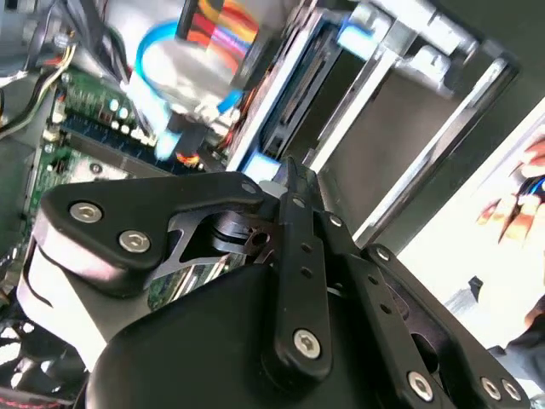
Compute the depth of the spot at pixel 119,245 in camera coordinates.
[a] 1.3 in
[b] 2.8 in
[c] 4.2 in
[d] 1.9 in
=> b
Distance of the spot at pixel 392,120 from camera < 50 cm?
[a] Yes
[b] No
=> a
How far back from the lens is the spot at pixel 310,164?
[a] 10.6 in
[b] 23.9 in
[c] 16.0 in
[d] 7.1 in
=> d
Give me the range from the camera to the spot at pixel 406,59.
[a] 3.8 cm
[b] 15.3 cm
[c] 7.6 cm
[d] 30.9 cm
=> b
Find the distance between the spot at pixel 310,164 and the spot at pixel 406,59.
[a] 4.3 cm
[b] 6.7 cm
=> b
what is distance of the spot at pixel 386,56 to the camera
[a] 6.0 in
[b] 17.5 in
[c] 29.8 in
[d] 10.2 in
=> a
